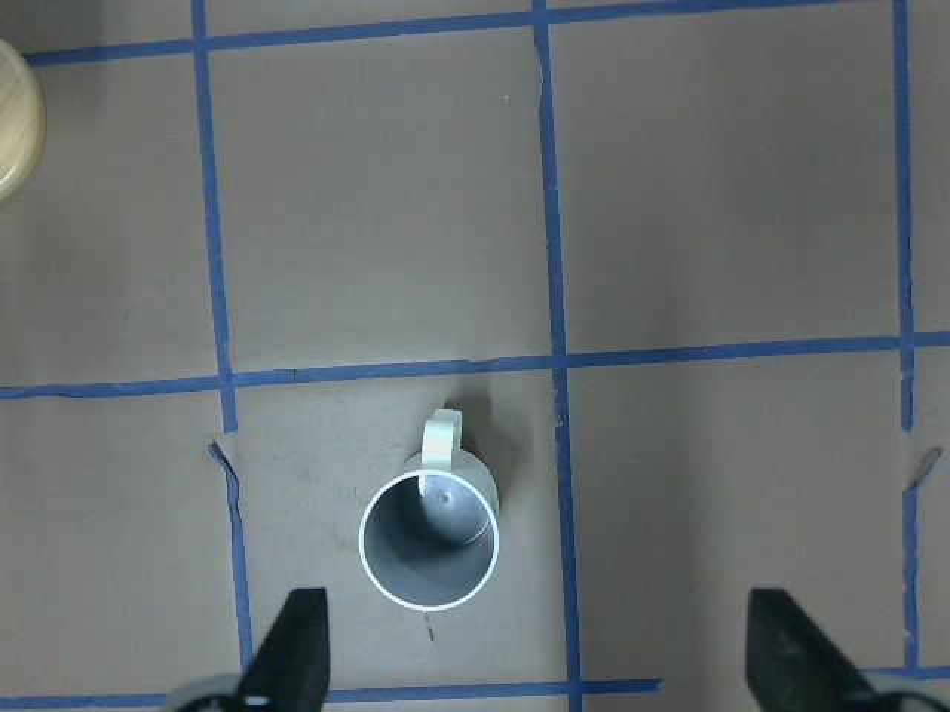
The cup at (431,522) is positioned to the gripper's left.
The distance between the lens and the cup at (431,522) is 0.496 m.
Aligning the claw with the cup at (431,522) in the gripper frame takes 0.049 m left and 0.098 m down.
